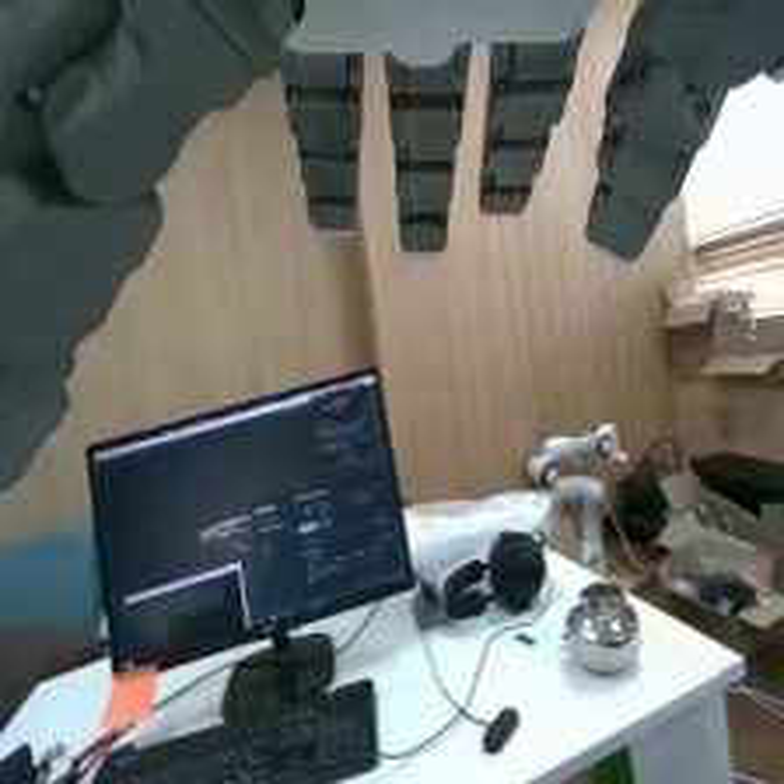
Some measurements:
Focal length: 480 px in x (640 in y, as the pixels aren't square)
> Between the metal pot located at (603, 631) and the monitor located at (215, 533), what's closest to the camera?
metal pot
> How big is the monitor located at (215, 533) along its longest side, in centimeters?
53.6
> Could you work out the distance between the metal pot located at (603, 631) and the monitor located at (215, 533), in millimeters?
665
